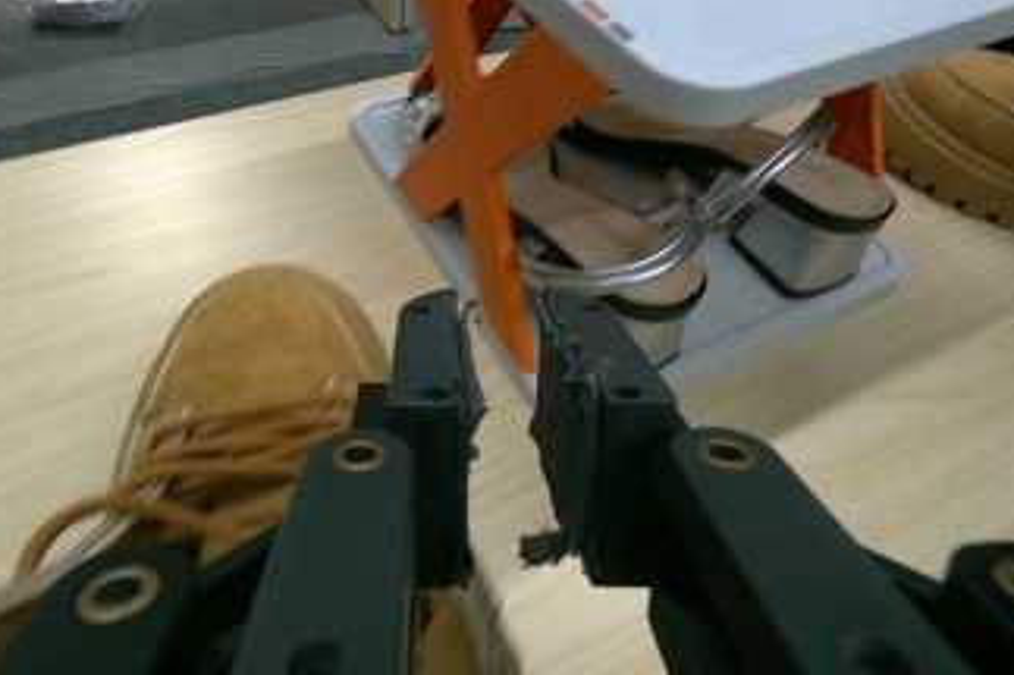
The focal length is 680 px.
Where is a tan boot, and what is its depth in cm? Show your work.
Pixel: (996, 117)
Endpoints: (996, 54), (996, 221)
Span in the image = 221 − 54 = 167 px
True span ≈ 10.2 cm
Depth = focal length × true span / span in the image = 680 × 10.2 / 167 = 41.5 cm
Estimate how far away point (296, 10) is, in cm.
177.5
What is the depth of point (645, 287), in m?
0.275
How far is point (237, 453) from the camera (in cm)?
19.0
